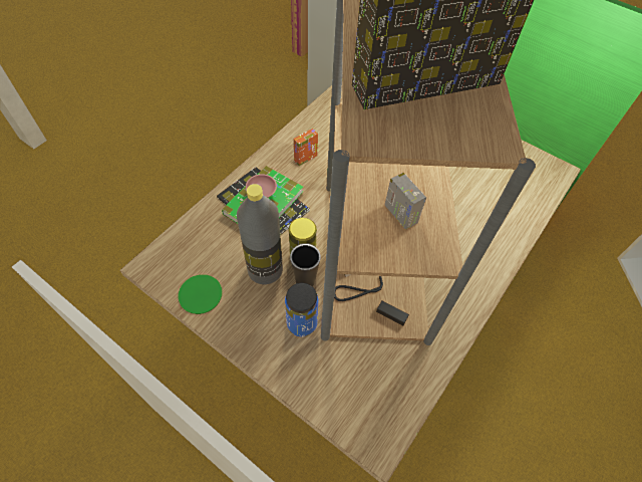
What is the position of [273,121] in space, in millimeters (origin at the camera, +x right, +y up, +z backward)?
(-264, 664, -2725)

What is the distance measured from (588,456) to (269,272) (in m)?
1.480

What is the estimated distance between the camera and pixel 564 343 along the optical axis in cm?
205.7

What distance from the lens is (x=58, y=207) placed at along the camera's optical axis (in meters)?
2.367

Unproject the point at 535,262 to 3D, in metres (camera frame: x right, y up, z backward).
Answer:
(0.988, -0.100, -2.270)

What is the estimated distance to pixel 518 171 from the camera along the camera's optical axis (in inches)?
24.88

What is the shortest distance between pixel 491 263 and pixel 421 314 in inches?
9.70

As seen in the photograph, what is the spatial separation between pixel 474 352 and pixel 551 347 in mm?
325

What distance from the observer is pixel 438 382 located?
42.61 inches

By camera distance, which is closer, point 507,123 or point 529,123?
point 507,123

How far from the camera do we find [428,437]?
1.840 meters

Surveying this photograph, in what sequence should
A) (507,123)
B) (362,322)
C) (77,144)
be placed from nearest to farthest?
1. (507,123)
2. (362,322)
3. (77,144)

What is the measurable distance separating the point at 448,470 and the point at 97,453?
1271mm

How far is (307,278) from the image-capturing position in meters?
1.141

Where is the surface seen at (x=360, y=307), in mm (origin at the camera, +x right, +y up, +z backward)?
(94, -158, -1162)

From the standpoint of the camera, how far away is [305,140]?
4.412ft

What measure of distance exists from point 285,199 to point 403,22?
2.526 feet

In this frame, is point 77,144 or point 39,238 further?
point 77,144

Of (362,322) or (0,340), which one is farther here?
(0,340)

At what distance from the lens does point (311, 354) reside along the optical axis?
110.8cm

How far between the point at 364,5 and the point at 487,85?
22.9cm

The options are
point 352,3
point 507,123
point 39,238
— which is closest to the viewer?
point 507,123

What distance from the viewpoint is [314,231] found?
1.144 metres
